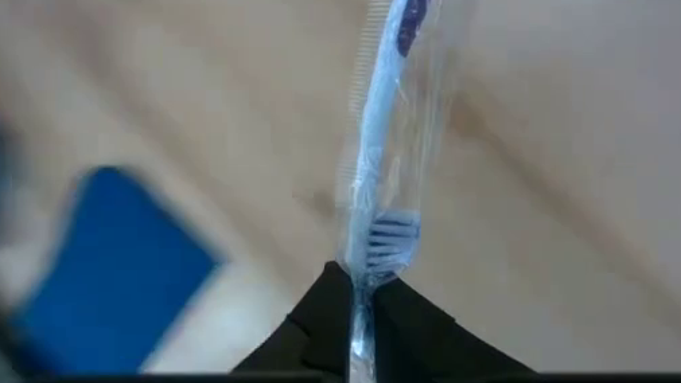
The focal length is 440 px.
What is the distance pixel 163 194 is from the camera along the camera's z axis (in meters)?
0.22

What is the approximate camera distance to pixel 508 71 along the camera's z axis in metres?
0.15

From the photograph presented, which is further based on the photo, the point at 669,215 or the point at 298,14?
the point at 298,14

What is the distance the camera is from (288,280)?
205 mm

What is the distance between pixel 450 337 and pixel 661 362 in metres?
0.13

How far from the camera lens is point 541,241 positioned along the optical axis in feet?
0.52

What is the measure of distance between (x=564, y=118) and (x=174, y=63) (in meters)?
0.17

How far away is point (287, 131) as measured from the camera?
18.7cm

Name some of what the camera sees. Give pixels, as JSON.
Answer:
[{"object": "wrapped toothbrush", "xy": [384, 149]}]

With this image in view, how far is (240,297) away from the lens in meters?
0.22

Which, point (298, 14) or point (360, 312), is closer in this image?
point (360, 312)

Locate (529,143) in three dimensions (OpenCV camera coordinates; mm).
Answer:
(65, -16, 153)

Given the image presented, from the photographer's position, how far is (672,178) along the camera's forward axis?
0.14 metres

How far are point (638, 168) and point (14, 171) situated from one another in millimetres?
328

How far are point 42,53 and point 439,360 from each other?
0.877 ft

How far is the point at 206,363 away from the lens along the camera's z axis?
24.0 centimetres

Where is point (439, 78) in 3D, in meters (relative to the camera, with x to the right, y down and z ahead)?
(0.035, -0.040, 0.159)

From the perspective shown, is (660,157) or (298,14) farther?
(298,14)
